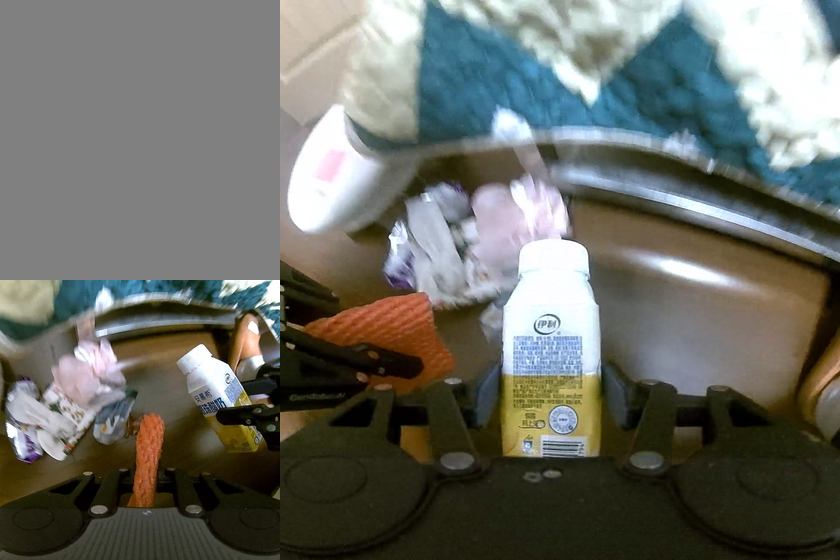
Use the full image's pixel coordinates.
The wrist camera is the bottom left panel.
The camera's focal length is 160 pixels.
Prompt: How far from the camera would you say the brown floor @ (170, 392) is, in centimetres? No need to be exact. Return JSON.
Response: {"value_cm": 38}

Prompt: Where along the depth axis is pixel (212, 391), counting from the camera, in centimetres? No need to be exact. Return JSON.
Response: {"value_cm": 13}

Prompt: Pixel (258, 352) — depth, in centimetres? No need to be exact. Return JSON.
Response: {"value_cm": 35}

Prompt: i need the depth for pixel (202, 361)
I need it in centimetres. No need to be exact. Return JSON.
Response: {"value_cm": 14}

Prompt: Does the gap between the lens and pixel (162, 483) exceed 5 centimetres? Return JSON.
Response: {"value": true}

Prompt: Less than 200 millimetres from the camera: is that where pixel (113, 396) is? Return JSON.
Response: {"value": false}

